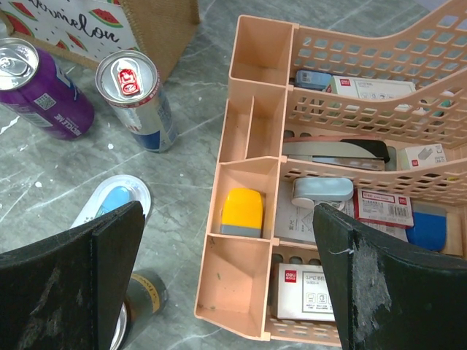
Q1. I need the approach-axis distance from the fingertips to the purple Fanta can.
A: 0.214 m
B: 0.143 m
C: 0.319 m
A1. B

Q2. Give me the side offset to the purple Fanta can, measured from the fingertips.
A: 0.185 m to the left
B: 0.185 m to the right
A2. A

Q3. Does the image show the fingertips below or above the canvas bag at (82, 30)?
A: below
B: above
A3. A

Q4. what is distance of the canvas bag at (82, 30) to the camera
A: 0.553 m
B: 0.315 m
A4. B

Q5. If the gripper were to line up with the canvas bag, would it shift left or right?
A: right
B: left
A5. B

